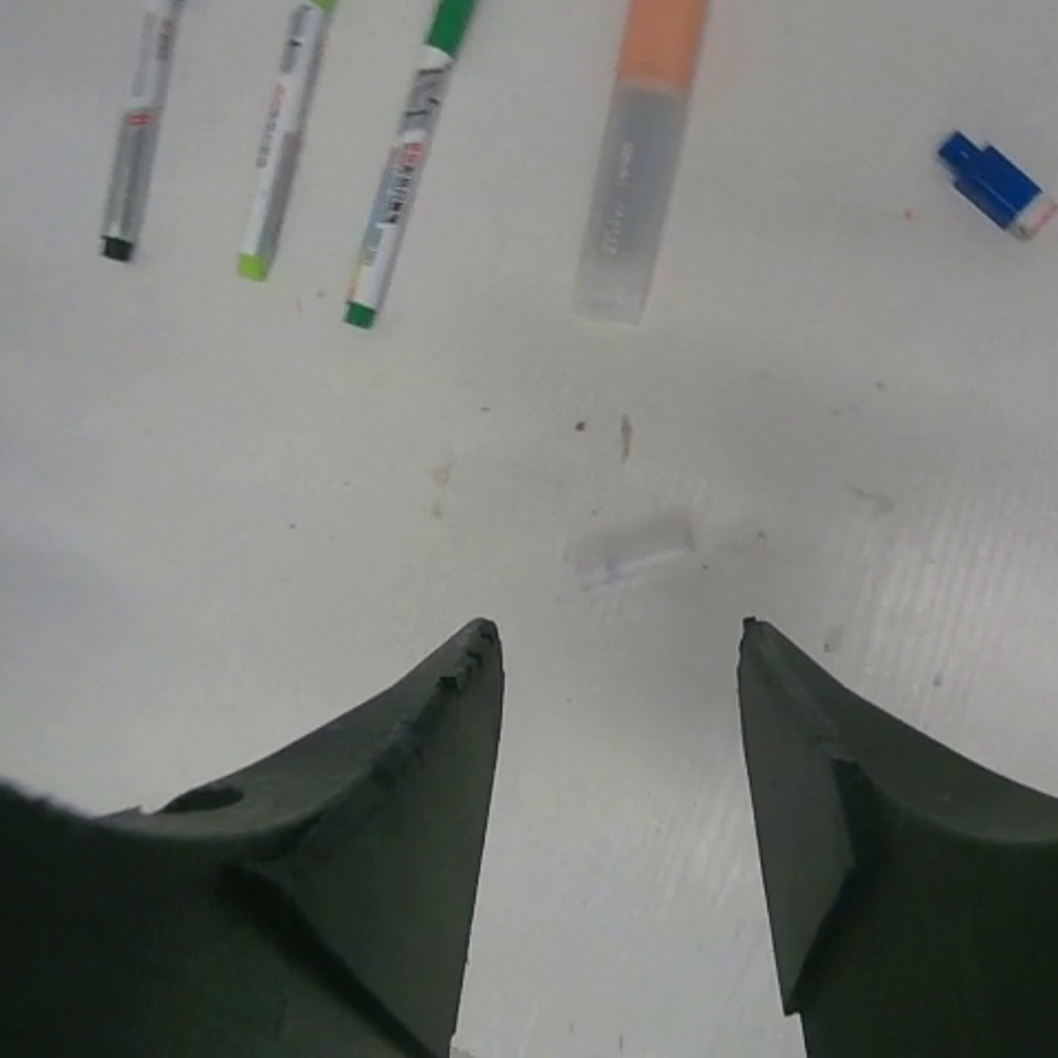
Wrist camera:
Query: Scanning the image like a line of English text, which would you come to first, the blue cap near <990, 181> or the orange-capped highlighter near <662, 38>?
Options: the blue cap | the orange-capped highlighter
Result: the orange-capped highlighter
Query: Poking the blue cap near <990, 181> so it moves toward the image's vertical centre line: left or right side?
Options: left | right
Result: right
